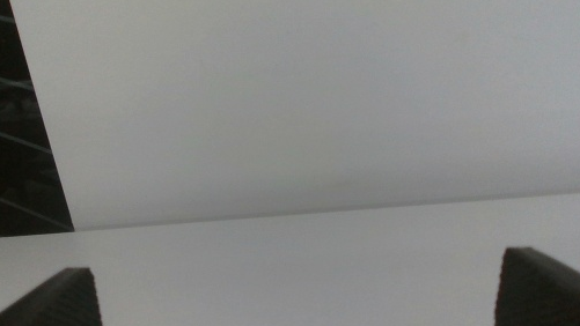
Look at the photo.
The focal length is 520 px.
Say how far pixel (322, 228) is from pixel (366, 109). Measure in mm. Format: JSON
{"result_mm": 151}
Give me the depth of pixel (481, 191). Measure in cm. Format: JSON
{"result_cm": 66}
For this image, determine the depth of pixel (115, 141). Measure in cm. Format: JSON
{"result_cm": 62}
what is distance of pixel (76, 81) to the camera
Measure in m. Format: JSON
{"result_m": 0.59}
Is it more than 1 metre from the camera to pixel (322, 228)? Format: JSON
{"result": false}
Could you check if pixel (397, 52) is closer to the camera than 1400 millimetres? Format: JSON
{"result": true}
